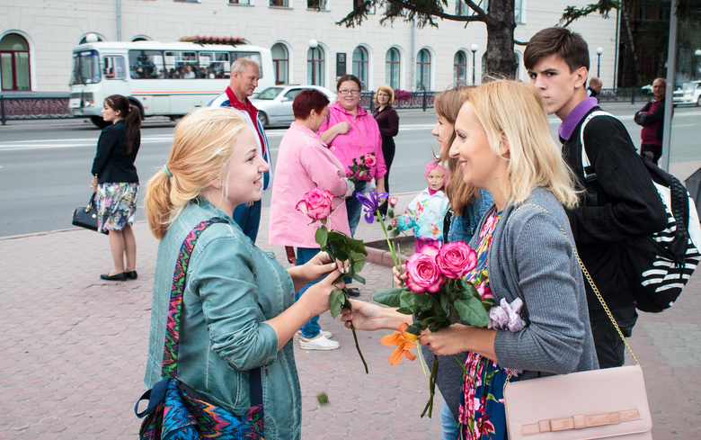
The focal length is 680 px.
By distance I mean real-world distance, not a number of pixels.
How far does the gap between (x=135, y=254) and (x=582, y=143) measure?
526 cm

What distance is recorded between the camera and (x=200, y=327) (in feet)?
6.59

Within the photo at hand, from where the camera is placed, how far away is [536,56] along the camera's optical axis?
2.71 m

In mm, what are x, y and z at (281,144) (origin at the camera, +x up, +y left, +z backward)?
(584, 532, -5230)

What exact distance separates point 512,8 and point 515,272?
239 inches

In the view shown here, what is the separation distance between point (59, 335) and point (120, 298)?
3.23 ft

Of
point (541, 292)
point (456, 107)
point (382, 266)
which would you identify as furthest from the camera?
point (382, 266)

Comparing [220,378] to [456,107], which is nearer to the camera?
[220,378]

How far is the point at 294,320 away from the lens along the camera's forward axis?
2074mm

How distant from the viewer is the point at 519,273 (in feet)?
6.02

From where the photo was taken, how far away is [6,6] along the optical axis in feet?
95.7

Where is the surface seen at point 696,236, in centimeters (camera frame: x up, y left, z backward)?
(-6, -123, -240)

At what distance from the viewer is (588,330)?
197cm

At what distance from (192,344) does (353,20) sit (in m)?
7.01

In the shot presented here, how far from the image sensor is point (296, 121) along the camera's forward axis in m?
5.20

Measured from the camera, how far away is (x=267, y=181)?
5902 mm

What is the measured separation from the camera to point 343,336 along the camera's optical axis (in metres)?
5.24

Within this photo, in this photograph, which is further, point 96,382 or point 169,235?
point 96,382

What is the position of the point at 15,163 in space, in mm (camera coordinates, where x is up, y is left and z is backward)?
(1220, 7211, -14570)

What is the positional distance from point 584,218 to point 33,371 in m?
3.79

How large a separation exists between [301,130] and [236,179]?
2.91m

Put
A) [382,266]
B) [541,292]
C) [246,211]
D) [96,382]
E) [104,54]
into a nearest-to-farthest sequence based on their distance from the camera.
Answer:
[541,292] → [96,382] → [246,211] → [382,266] → [104,54]

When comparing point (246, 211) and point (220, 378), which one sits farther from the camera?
point (246, 211)
